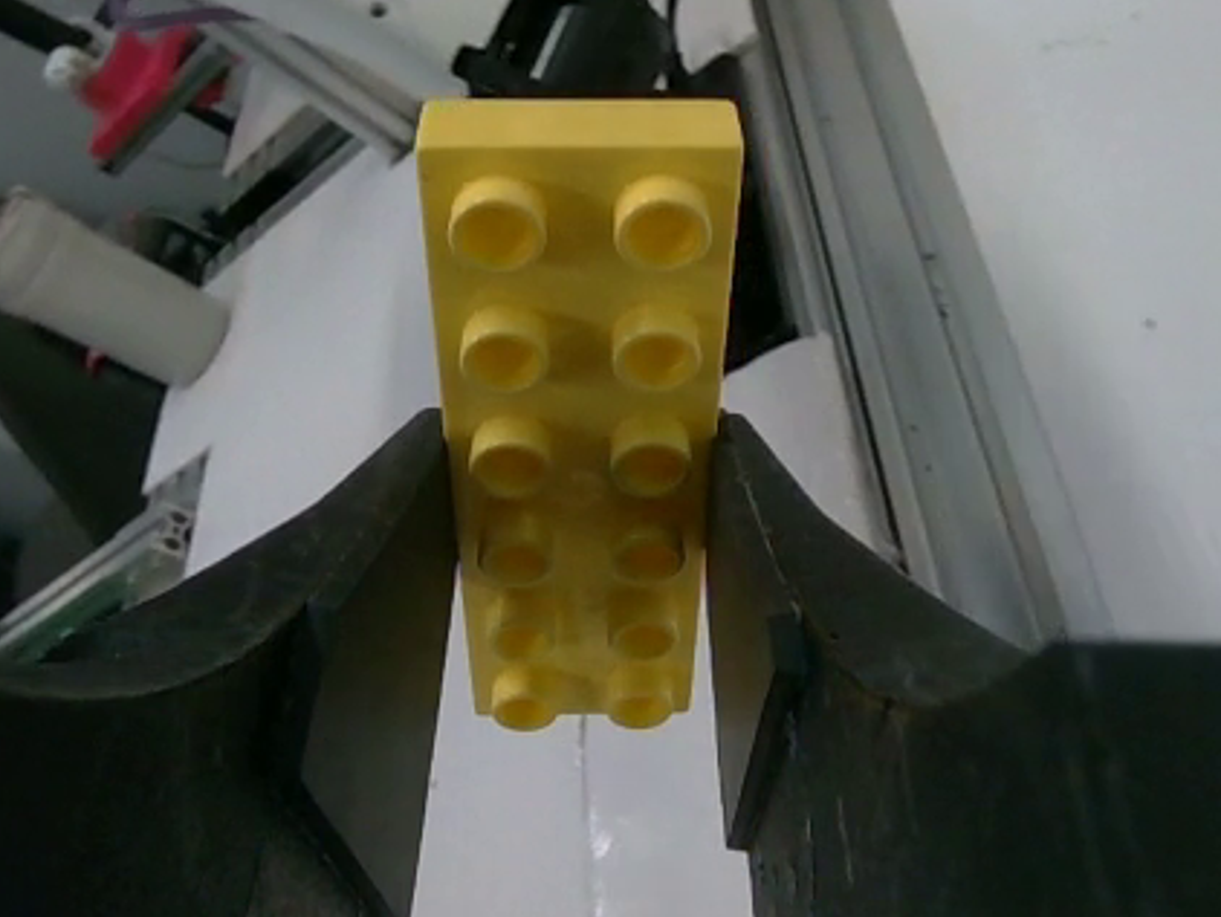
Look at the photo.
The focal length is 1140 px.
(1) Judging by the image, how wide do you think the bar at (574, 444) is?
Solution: About 3.1 cm across.
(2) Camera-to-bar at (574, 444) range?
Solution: 13.0 cm, roughly.
